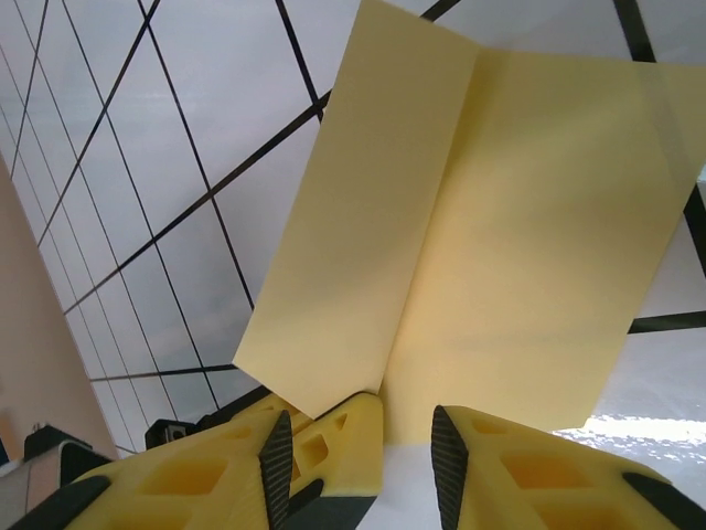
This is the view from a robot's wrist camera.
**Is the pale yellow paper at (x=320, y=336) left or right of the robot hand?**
Left.

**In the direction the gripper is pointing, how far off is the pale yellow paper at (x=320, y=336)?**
1.9 inches.

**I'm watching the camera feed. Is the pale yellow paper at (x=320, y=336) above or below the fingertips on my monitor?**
Above.

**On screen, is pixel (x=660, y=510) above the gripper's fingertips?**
No.

